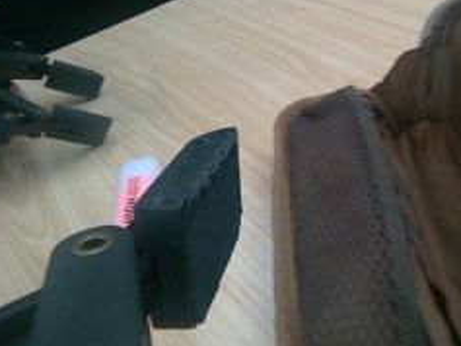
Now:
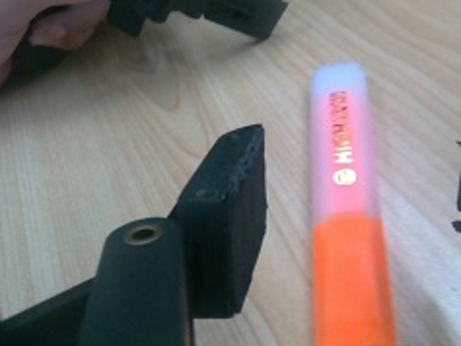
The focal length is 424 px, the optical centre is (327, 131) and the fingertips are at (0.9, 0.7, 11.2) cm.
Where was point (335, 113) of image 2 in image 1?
[130, 191]
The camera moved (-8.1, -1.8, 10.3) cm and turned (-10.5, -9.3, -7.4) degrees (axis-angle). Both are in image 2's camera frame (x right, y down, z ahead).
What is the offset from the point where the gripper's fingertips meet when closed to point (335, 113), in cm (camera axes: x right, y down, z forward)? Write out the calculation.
In image 1: (130, 191)
Lens distortion: small
Without the rotation = (130, 191) rotated by (10.5, 9.3, 7.4) degrees = (208, 92)
Shift in x = 208 − 335 = -127 px
Pixels from centre = 208 − 327 = -119 px
Depth = (focal length × move right − pixels from centre × move ahead) ÷ shift = (424 × (-8.1) − (-119) × 10.3) ÷ (-127) = (-3434.4 − (-1225.7)) ÷ (-127) = -2208.7 ÷ (-127) = 17.4 cm
Right of the camera = (x − centre x) × depth ÷ focal length = (335 − 327) × 17.4 ÷ 424 = 0.3 cm
Down from the camera = (y − centre y) × depth ÷ focal length = (113 − 131) × 17.4 ÷ 424 = -0.7 cm
Offset = (right, down, depth) − fingertips = (0.3, -0.7, 17.4) − (0.9, 0.7, 11.2) = (-0.6, -1.4, 6.2) cm
Would closing now pinch that exact spot? no
